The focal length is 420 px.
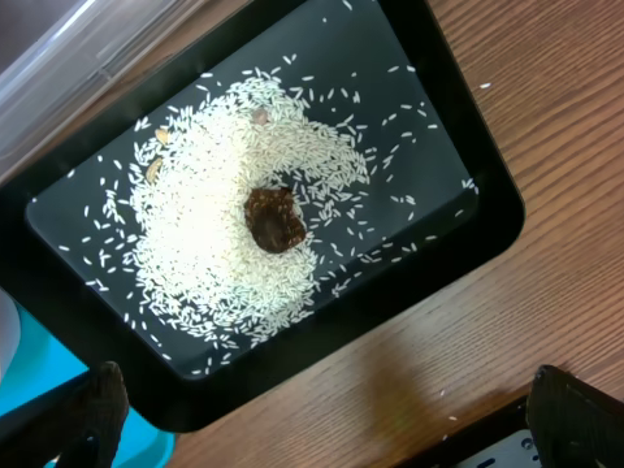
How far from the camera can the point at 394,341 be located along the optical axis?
12.52 inches

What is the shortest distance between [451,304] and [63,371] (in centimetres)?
28.6

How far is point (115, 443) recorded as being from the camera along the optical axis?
0.307 feet

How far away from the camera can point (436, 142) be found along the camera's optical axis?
10.36 inches

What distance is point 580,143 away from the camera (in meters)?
0.271

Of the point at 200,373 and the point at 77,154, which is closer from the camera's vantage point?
the point at 77,154

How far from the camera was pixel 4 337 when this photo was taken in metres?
0.257

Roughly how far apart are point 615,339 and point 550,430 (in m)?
0.318

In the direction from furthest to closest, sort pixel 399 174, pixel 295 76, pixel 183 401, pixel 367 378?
pixel 367 378, pixel 183 401, pixel 399 174, pixel 295 76

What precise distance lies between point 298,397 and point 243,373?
2.19 inches

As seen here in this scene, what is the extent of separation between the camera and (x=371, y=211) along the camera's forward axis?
276mm

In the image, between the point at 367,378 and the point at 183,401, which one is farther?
the point at 367,378

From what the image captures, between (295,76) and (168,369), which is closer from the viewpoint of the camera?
(295,76)

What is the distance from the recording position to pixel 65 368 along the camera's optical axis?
306 millimetres

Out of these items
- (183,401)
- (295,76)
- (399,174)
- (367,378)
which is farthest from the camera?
(367,378)

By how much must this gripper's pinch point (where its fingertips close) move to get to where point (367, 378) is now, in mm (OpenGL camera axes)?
(41, -79, -234)

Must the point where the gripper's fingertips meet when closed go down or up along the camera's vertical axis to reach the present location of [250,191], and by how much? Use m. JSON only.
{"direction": "up", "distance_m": 0.061}

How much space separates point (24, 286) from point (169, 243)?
0.084 meters

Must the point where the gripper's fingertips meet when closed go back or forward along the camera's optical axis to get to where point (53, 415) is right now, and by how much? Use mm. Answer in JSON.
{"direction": "back", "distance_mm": 22}

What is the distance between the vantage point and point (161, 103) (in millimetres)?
246

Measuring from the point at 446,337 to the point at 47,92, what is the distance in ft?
1.008

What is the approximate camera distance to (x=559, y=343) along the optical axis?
329 millimetres

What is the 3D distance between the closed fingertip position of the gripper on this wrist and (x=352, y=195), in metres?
0.188

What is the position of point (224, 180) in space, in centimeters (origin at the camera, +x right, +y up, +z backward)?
(-5.3, 3.3, -26.0)

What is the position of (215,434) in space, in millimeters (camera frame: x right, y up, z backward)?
(-77, -161, -340)

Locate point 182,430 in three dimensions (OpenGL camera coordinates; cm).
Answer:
(-8.5, -13.1, -28.1)

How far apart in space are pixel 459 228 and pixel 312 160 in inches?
4.35
